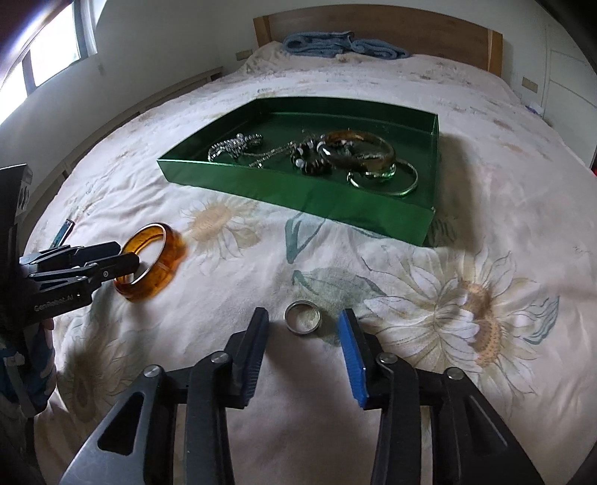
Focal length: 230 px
The spot at column 373, row 251 is at a depth of 5.7 inches.
The spot at column 180, row 357 is at a depth of 4.4 inches.
The spot at column 137, row 350 has a depth from the camera of 4.6 inches.
